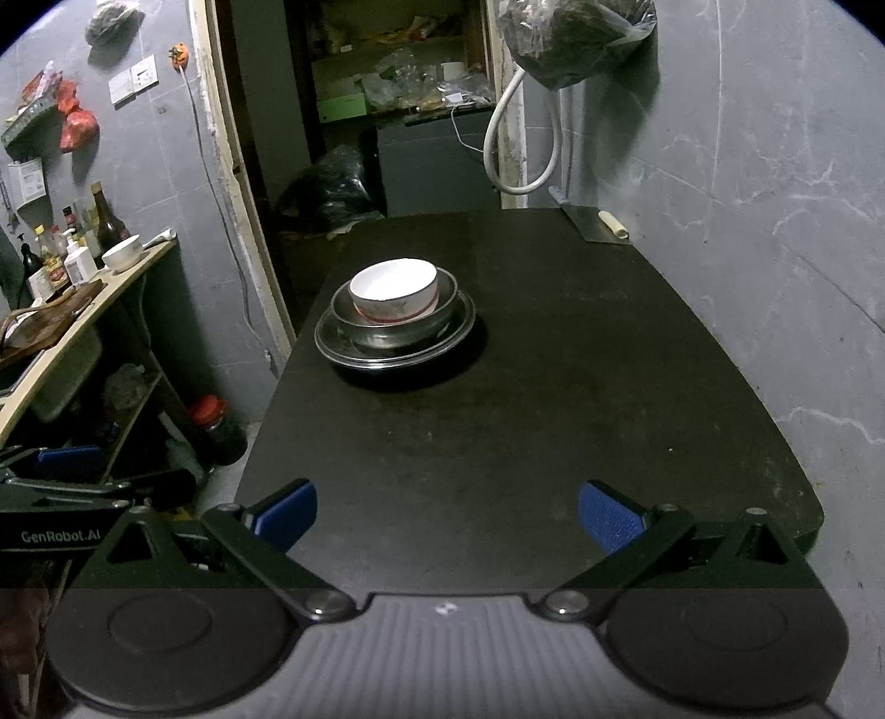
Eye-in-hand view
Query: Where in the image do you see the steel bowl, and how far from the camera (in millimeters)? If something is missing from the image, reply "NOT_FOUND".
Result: (382, 327), 360 millimeters
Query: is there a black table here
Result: yes
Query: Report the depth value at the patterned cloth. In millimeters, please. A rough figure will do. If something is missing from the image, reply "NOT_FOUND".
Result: NOT_FOUND
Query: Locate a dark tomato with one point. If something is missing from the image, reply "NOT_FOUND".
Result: NOT_FOUND
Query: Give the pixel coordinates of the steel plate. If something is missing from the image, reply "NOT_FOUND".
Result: (331, 340)
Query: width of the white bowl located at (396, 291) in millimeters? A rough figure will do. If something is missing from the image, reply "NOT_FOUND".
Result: Something like 85 millimeters.
